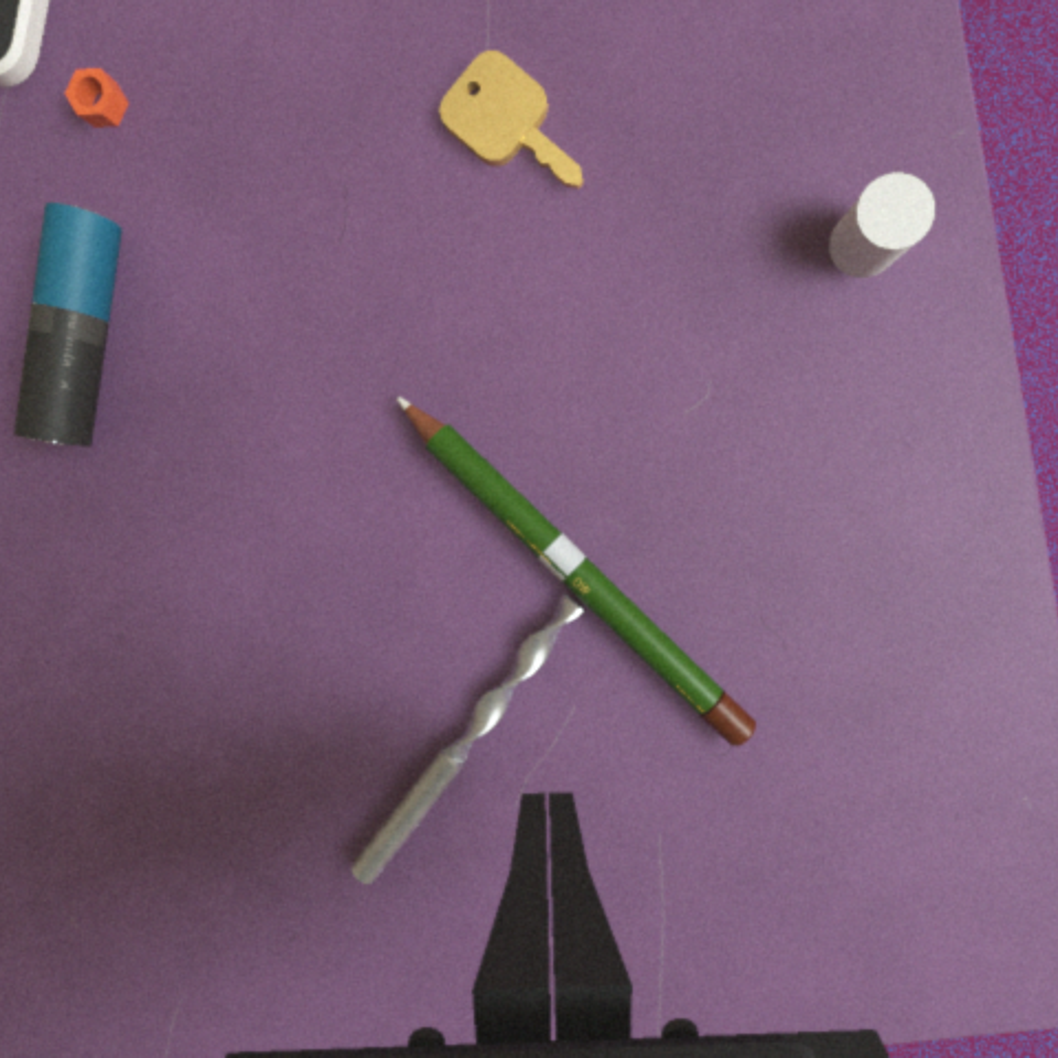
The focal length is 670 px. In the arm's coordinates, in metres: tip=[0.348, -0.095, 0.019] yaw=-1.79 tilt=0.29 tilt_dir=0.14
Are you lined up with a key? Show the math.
Key: pixel (503, 115)
Where the gripper would land: (562, 742)
Offset right in the picture ≈ -0.012 m
Offset up in the picture ≈ 0.177 m
Picture right, in the arm's axes = (cos(yaw), sin(yaw)) = (cos(-1.79), sin(-1.79)) = (-0.217, -0.976)
Picture up, in the arm's axes = (-sin(yaw), cos(yaw)) = (0.976, -0.217)
Move = offset right × picture right + offset up × picture up = -0.012 × (-0.217, -0.976) + 0.177 × (0.976, -0.217) = (0.175, -0.027) m
Target = tip + move = (0.348, -0.095) + (0.175, -0.027) = (0.523, -0.122) m
Length of the move = √(0.175² + (-0.027)²) = 0.177 m
Lined up (within 0.02 m)? 0.177 ≥ 0.02, so no
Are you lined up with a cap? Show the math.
Cap: pixel (882, 225)
Where the gripper would land: (562, 742)
Offset right in the picture ≈ 0.082 m
Offset up in the picture ≈ 0.134 m
Picture right, in the arm's axes = (cos(yaw), sin(yaw)) = (cos(-1.79), sin(-1.79)) = (-0.217, -0.976)
Picture up, in the arm's axes = (-sin(yaw), cos(yaw)) = (0.976, -0.217)
Move = offset right × picture right + offset up × picture up = 0.082 × (-0.217, -0.976) + 0.134 × (0.976, -0.217) = (0.113, -0.109) m
Target = tip + move = (0.348, -0.095) + (0.113, -0.109) = (0.461, -0.204) m
Length of the move = √(0.113² + (-0.109)²) = 0.157 m
Lined up (within 0.02 m)? 0.157 ≥ 0.02, so no
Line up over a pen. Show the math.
Pen: pixel (583, 578)
Where the gripper would land: (562, 742)
Offset right in the picture ≈ 0.008 m
Offset up in the picture ≈ 0.049 m
Picture right, in the arm's axes = (cos(yaw), sin(yaw)) = (cos(-1.79), sin(-1.79)) = (-0.217, -0.976)
Picture up, in the arm's axes = (-sin(yaw), cos(yaw)) = (0.976, -0.217)
Move = offset right × picture right + offset up × picture up = 0.008 × (-0.217, -0.976) + 0.049 × (0.976, -0.217) = (0.046, -0.018) m
Target = tip + move = (0.348, -0.095) + (0.046, -0.018) = (0.394, -0.113) m
Length of the move = √(0.046² + (-0.018)²) = 0.049 m
Lined up before the move (within 0.02 m)? 0.049 ≥ 0.02, so no
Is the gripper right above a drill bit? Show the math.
Drill bit: pixel (459, 750)
Where the gripper would land: (562, 742)
Offset right in the picture ≈ -0.029 m
Offset up in the picture ≈ 0.000 m
Picture right, in the arm's axes = (cos(yaw), sin(yaw)) = (cos(-1.79), sin(-1.79)) = (-0.217, -0.976)
Picture up, in the arm's axes = (-sin(yaw), cos(yaw)) = (0.976, -0.217)
Move = offset right × picture right + offset up × picture up = -0.029 × (-0.217, -0.976) + 0.000 × (0.976, -0.217) = (0.006, 0.028) m
Target = tip + move = (0.348, -0.095) + (0.006, 0.028) = (0.354, -0.067) m
Length of the move = √(0.006² + 0.028²) = 0.029 m
Lined up (within 0.02 m)? 0.029 ≥ 0.02, so no
